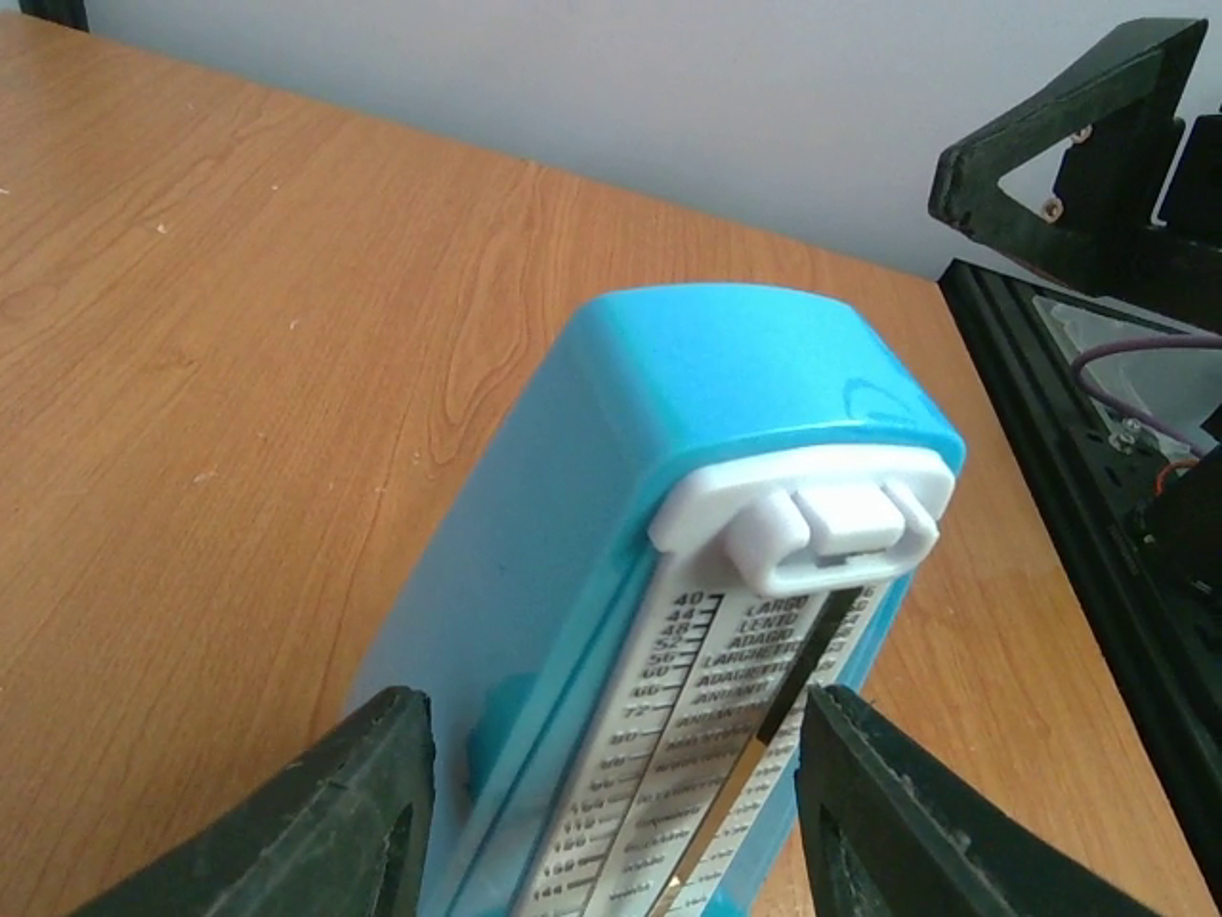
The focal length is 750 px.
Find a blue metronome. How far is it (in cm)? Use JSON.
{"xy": [690, 530], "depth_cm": 6.5}
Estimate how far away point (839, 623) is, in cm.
8.2
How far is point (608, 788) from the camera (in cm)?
9.0
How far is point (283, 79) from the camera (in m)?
0.580
